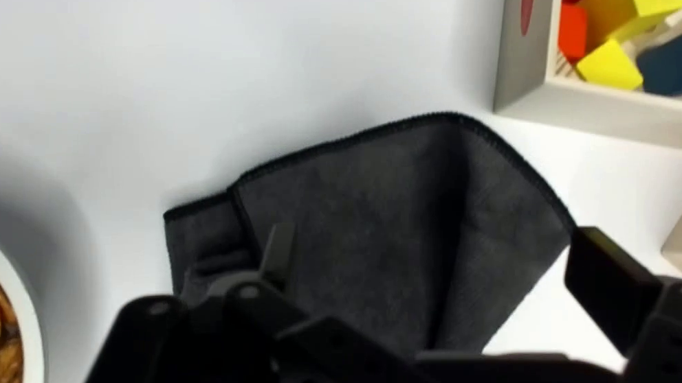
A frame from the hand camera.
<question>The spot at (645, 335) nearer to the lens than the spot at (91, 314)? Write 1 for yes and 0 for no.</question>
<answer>1</answer>
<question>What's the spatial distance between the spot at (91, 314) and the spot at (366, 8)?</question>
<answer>23.5 centimeters</answer>
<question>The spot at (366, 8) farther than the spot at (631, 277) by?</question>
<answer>17.9 centimeters</answer>
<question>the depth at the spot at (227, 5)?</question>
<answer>29.5 centimeters</answer>
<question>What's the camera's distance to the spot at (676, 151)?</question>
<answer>32.2 centimeters</answer>
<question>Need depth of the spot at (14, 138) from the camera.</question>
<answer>27.2 centimeters</answer>
